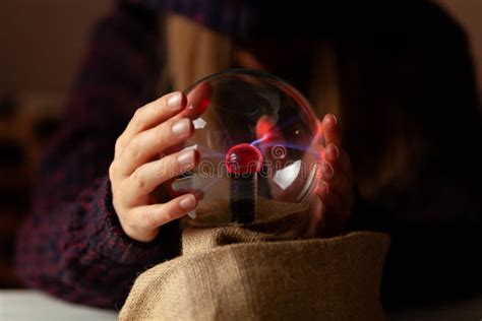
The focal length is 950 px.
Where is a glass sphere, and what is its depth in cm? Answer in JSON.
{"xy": [249, 148], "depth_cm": 91.9}
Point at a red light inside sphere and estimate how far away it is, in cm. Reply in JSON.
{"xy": [243, 159], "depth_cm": 91.0}
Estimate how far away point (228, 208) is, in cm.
92.3
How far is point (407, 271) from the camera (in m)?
1.325
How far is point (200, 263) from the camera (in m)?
0.895
